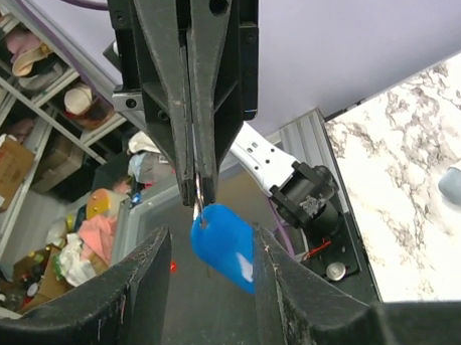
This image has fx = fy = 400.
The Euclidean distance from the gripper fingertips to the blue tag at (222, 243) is 6 millimetres.
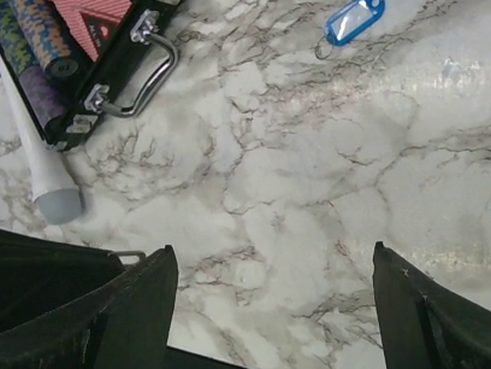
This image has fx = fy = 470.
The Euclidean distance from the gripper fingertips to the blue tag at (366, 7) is 241 millimetres.
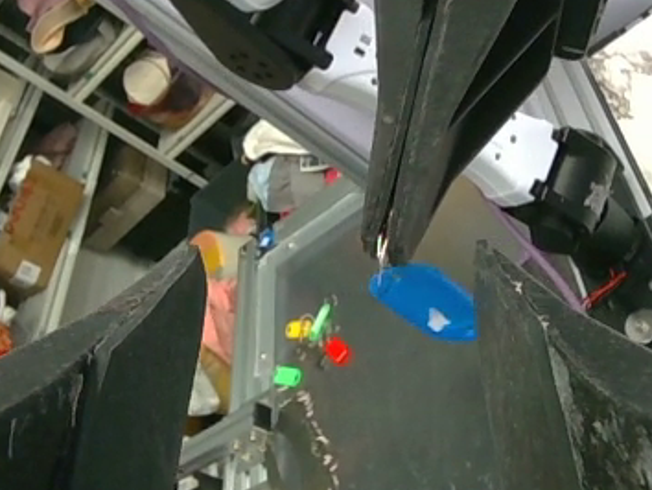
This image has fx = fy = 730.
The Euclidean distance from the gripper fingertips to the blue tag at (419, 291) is 53 millimetres.
